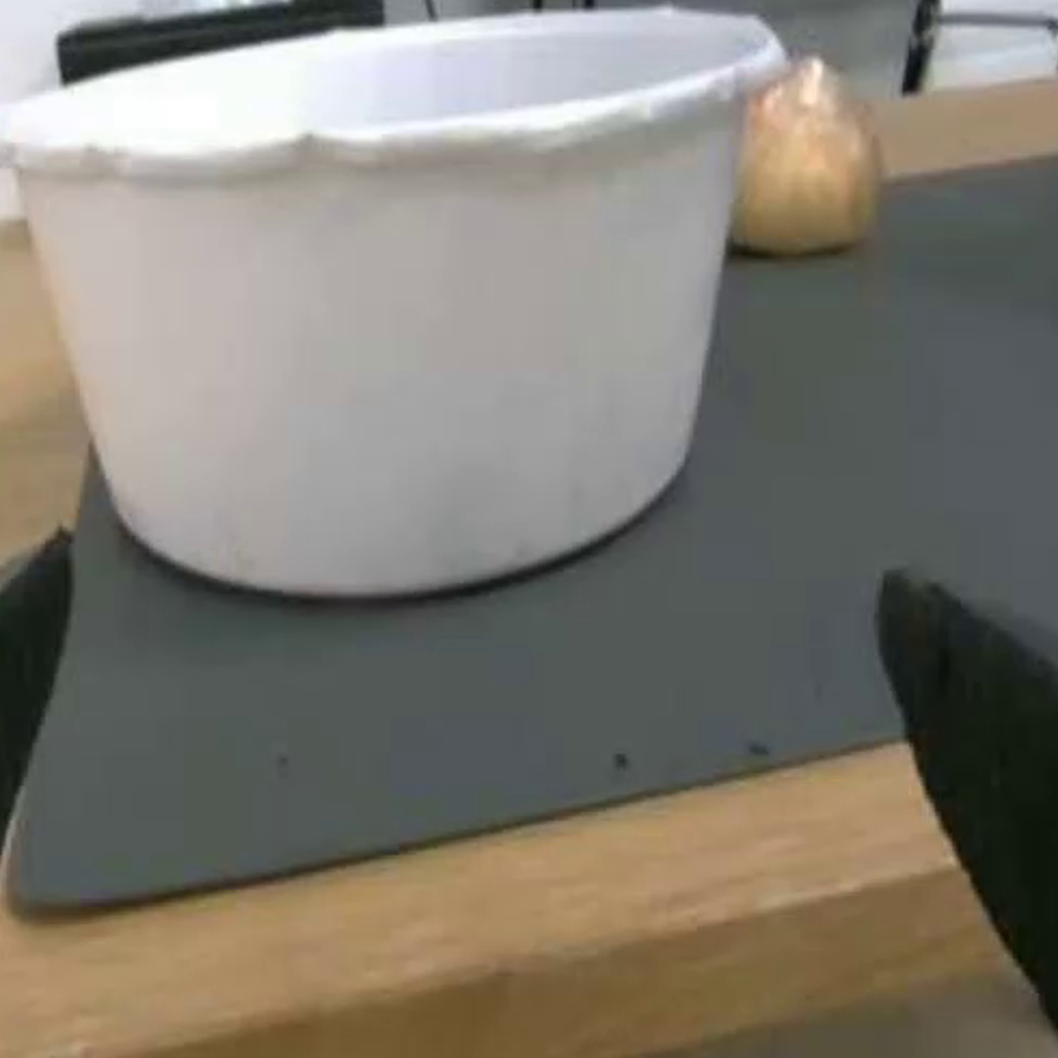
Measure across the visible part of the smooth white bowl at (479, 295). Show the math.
True span ≈ 17.1 cm
Edges: (70, 364), (722, 255)
Apparent span = √((722 - 70)² + (364 - 255)²) = 661 px
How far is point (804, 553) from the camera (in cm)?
27.4
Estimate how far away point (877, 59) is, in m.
3.059
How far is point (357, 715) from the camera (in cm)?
23.6
